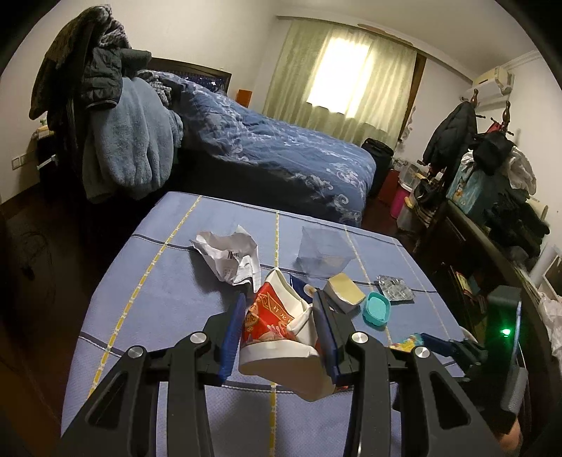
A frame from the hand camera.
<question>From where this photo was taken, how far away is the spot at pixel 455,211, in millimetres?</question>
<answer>987 mm.</answer>
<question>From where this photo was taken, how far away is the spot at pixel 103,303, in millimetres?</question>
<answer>167 mm.</answer>
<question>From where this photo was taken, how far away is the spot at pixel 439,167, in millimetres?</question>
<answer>1330 mm.</answer>
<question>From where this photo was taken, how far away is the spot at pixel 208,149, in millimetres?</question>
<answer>617 mm.</answer>
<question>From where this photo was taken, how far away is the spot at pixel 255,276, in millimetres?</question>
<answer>249 mm.</answer>
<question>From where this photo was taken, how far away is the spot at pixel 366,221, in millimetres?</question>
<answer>1943 mm.</answer>
